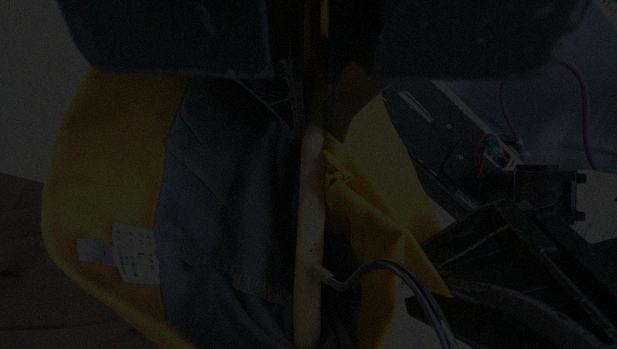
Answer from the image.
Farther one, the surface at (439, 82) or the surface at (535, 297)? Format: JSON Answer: {"value": "surface at (439, 82)"}
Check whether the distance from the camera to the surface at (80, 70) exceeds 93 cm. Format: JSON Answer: {"value": false}
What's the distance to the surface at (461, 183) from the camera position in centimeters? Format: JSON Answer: {"value_cm": 52}
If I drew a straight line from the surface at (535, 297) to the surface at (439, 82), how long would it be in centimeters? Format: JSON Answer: {"value_cm": 42}
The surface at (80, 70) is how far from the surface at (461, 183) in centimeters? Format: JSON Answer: {"value_cm": 56}
